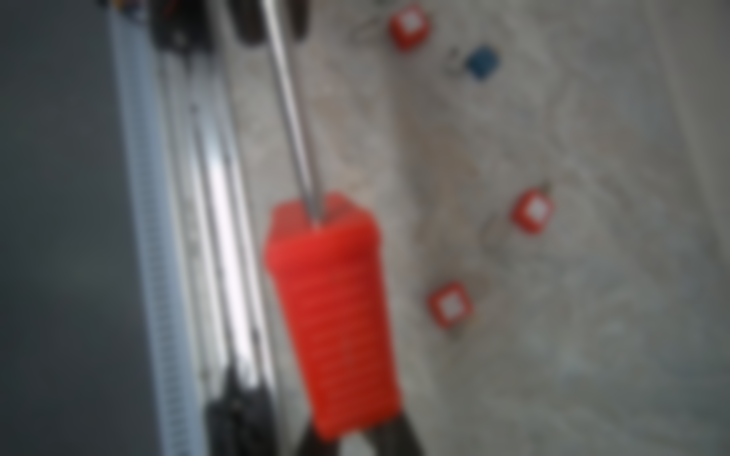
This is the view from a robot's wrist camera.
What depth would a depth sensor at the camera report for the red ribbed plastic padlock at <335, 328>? 5.8 cm
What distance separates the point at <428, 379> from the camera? 33.6 cm
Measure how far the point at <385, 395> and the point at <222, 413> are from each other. 30.3 cm
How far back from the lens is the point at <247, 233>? 32.5 cm
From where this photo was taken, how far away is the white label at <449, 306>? 32.9 cm
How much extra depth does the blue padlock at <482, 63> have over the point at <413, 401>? 5.1 cm
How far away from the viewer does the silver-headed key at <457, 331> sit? 34.7 cm
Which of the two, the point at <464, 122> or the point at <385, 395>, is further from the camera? the point at <464, 122>
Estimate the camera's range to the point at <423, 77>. 38.2 cm
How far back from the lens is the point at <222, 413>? 28.7 cm
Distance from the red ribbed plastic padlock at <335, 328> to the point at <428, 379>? 33.1 cm
